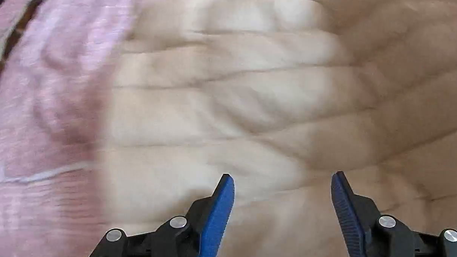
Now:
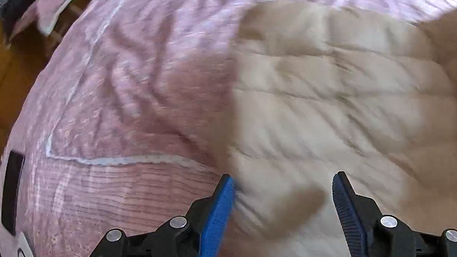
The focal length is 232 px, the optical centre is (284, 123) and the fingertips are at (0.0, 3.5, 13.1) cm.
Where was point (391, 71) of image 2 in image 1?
[264, 48]
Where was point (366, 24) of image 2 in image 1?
[240, 6]
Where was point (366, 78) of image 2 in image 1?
[230, 60]
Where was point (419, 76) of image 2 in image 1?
[303, 50]
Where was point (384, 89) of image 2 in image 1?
[252, 69]
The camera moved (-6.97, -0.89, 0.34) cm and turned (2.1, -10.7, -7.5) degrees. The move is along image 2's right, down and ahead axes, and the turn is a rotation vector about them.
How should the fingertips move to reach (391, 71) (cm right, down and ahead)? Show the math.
Match in image 1: (264, 48)
Lens distortion: too large to triangulate
Depth ≈ 16.7 cm
Right of the camera ≈ 8.5 cm
Down from the camera ≈ -4.1 cm
From the fingertips = (right, down, depth) - fingertips = (8.5, -4.1, 16.7) - (0.0, 3.5, 13.1) = (8.5, -7.6, 3.6) cm
Would closing now pinch that exact spot? no
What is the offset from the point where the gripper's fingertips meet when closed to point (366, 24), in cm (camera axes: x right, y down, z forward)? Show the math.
Match in image 1: (240, 6)
Lens distortion: too large to triangulate
Depth ≈ 18.3 cm
Right of the camera ≈ 7.3 cm
Down from the camera ≈ -8.8 cm
From the fingertips = (right, down, depth) - fingertips = (7.3, -8.8, 18.3) - (0.0, 3.5, 13.1) = (7.3, -12.3, 5.2) cm
Would closing now pinch that exact spot? no
